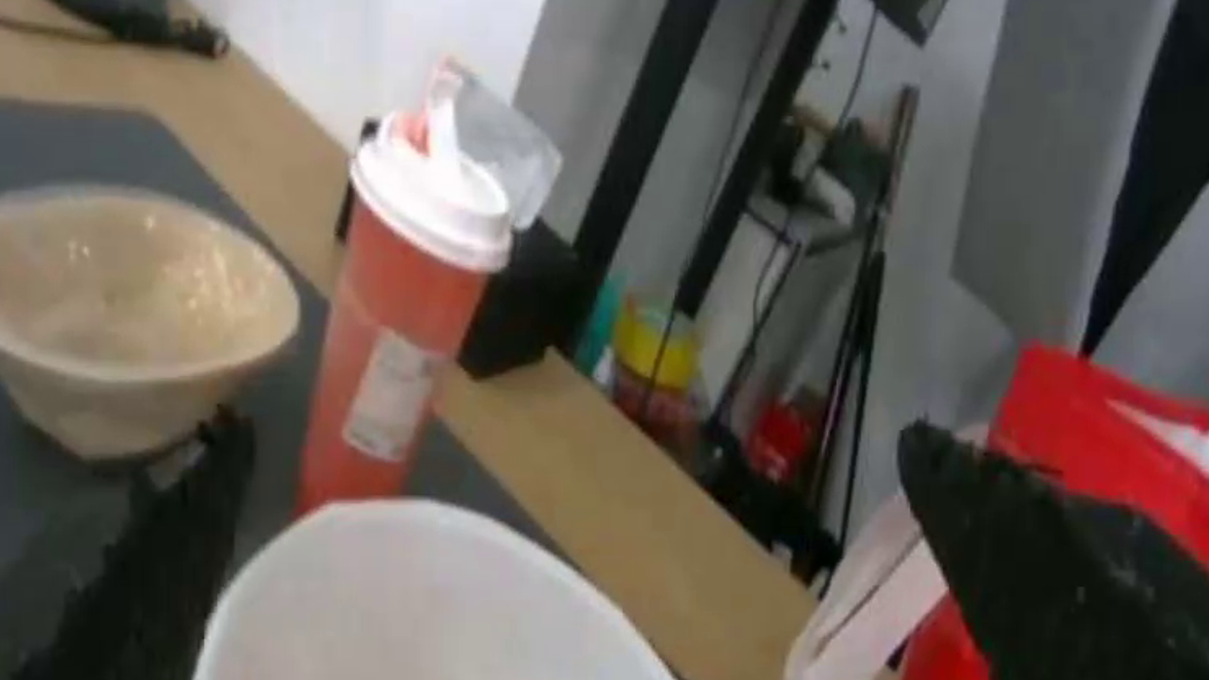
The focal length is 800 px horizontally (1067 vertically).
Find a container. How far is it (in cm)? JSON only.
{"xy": [433, 216], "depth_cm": 39.0}
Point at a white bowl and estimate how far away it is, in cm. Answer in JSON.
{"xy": [123, 309], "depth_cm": 50.5}
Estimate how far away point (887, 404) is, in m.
2.42
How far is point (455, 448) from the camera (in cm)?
63.0
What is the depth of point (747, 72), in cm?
120.5
